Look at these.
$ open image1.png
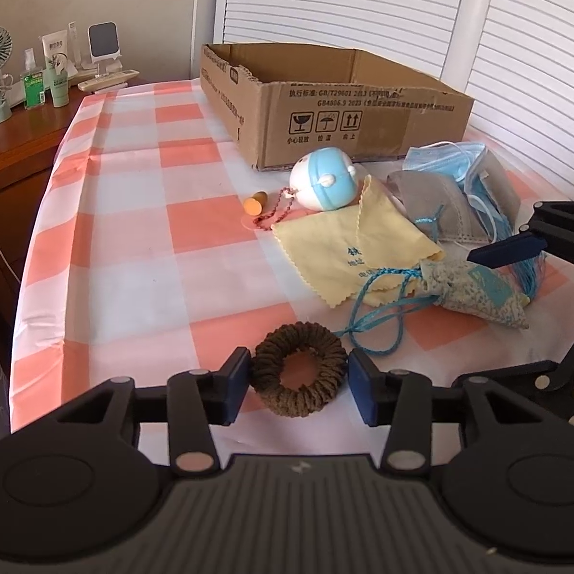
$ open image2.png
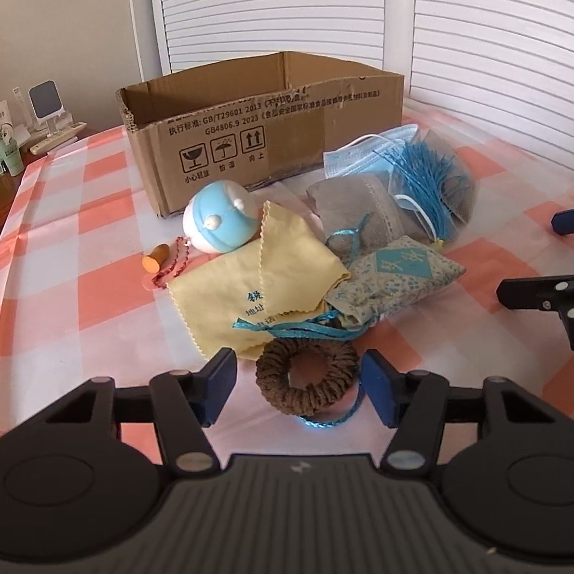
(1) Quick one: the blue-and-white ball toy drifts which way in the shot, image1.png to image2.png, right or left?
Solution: left
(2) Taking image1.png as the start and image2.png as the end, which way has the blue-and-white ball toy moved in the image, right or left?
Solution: left
